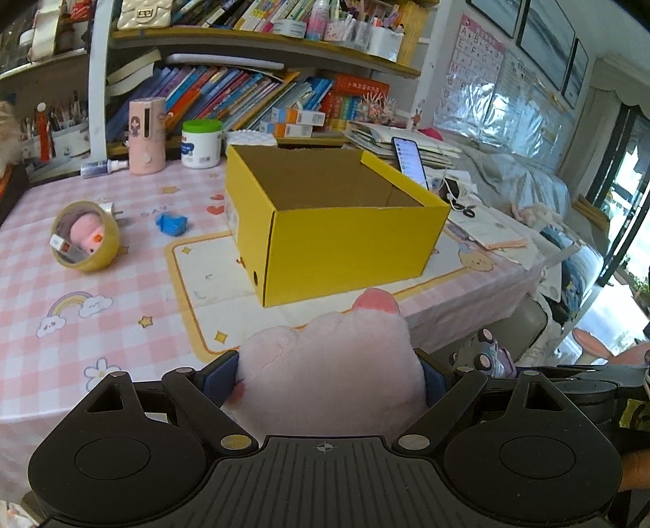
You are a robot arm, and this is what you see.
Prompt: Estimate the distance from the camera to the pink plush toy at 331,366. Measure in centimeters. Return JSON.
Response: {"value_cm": 11.1}

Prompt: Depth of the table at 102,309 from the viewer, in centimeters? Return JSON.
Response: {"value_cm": 27.8}

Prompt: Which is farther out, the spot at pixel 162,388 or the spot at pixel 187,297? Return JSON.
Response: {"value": "spot at pixel 187,297"}

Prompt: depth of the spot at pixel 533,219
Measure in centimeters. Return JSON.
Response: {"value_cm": 152.3}

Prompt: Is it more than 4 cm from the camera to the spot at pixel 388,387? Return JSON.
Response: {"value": true}

